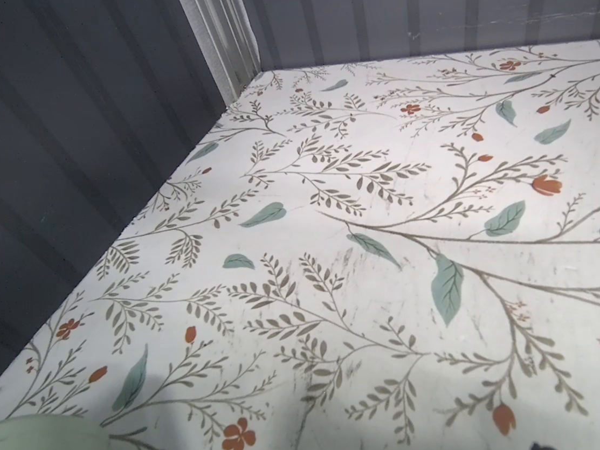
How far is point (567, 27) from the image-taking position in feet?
1.068

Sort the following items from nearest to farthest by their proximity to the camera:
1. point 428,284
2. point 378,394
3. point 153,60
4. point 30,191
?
point 378,394, point 428,284, point 30,191, point 153,60

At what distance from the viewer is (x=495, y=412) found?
0.125 metres

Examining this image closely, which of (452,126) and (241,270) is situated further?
(452,126)

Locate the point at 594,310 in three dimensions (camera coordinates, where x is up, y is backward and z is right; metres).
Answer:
(-0.034, -0.137, 0.127)

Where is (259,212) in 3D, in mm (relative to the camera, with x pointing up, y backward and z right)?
(7, -257, -26)

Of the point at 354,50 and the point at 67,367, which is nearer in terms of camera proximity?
the point at 67,367

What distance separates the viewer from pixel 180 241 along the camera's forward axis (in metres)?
0.260

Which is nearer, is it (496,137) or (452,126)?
(496,137)

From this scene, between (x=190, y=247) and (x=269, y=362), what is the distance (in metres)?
0.109

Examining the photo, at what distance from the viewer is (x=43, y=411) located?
195 mm

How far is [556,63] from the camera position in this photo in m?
0.276

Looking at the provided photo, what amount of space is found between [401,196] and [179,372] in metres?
0.155

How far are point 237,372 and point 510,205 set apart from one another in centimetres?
16.8

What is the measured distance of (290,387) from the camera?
160 mm

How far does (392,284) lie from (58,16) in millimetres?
313

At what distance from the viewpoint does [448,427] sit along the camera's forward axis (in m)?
0.126

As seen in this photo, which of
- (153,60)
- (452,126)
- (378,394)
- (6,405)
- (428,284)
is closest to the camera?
(378,394)

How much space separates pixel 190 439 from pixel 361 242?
0.407ft

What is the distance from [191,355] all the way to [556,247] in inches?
7.53

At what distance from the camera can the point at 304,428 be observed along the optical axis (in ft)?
0.476

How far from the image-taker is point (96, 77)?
1.116 feet

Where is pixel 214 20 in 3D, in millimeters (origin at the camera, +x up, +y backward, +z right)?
(207, -438, -89)
